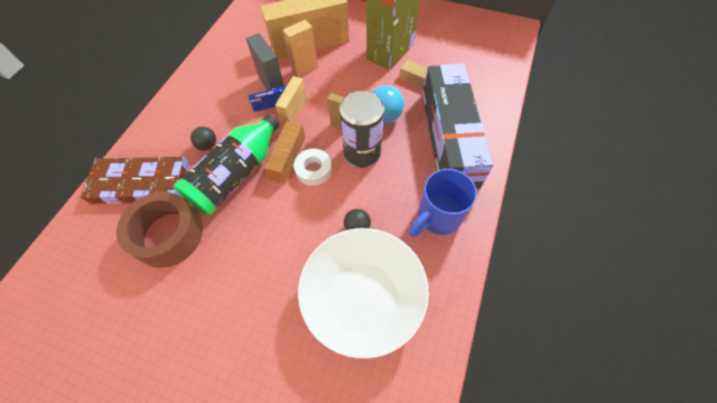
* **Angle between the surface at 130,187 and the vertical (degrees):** 90
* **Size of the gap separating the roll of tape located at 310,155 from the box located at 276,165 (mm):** 7
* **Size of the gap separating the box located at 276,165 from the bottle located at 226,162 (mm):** 10
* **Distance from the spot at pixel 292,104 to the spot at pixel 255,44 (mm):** 123
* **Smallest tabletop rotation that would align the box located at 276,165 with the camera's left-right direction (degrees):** 74
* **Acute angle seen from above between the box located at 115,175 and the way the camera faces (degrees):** 89
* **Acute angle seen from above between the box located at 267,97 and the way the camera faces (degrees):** 75
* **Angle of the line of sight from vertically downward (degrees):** 28
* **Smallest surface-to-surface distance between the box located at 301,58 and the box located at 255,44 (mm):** 39
